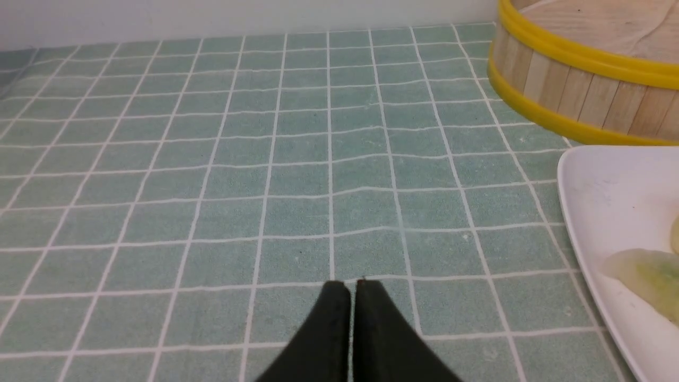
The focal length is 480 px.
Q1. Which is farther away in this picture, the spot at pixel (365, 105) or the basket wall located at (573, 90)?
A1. The spot at pixel (365, 105)

